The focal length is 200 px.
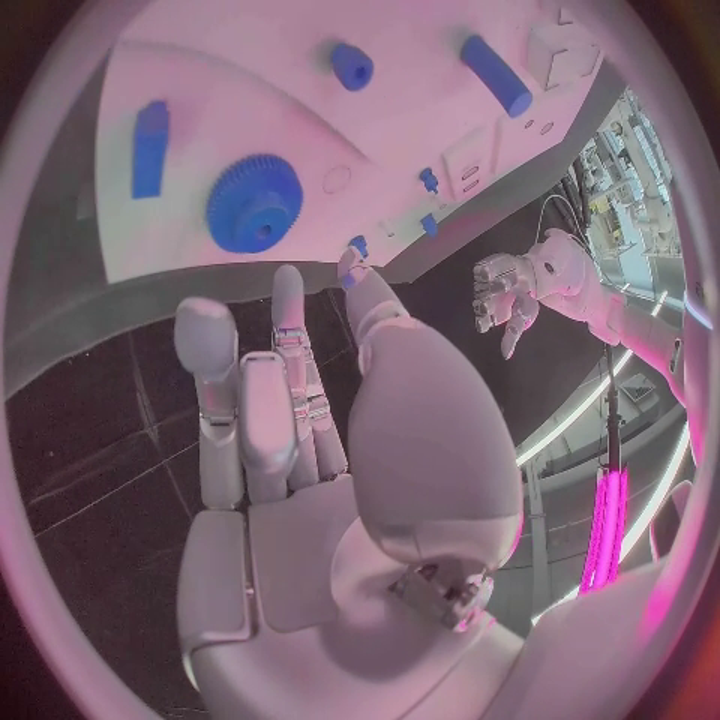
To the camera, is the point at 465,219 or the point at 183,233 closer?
the point at 183,233

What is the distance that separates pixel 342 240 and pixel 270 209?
13.6 centimetres

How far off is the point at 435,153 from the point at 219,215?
0.181 meters

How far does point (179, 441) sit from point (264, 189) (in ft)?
2.277

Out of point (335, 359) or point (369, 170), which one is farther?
point (335, 359)

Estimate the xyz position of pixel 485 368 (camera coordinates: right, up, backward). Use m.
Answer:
(0.724, -0.038, -0.974)

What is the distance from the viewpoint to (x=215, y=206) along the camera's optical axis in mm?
80

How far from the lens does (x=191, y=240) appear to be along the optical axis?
0.316 ft

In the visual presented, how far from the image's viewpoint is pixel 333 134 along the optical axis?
0.091 meters

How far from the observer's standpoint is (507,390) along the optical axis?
96.8cm

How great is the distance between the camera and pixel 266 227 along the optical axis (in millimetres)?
109

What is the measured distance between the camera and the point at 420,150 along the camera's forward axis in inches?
5.15

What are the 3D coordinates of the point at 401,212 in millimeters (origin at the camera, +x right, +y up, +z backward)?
(59, 146, -222)

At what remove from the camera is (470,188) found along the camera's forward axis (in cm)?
20.8

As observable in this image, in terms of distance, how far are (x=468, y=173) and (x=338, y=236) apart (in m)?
0.167

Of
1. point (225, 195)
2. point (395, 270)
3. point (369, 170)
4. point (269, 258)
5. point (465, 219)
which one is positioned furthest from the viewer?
point (395, 270)

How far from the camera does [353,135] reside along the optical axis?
87 mm

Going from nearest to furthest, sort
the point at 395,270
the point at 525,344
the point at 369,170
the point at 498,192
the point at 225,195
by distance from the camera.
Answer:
the point at 225,195 → the point at 369,170 → the point at 498,192 → the point at 395,270 → the point at 525,344

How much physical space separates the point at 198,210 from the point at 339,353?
0.869 m

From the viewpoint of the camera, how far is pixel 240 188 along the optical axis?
8.0 cm

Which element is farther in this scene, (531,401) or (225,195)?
(531,401)

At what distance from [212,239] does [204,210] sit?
0.079 feet

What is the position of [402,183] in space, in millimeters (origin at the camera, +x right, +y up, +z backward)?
(49, 139, -168)
